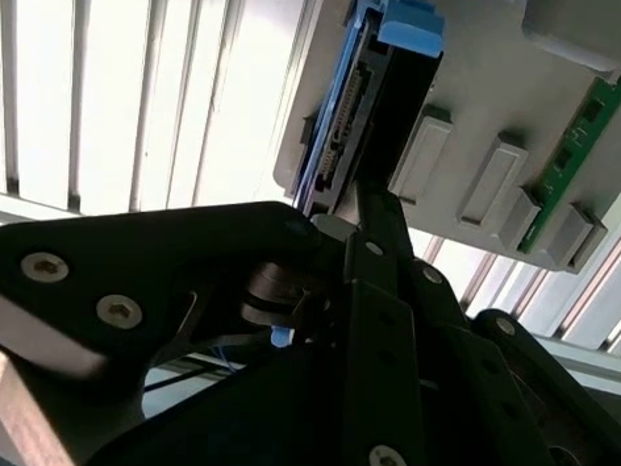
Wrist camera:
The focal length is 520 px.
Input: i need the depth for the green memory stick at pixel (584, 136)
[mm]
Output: Roughly 276 millimeters from the viewpoint.
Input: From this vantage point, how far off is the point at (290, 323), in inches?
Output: Maybe 4.5 inches.
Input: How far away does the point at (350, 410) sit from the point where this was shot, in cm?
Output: Roughly 7.1 centimeters.
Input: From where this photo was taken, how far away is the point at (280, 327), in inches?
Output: 4.6 inches.
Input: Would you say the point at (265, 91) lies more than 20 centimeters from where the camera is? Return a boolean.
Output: True
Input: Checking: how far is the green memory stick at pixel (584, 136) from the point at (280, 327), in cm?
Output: Roughly 23.5 centimeters.
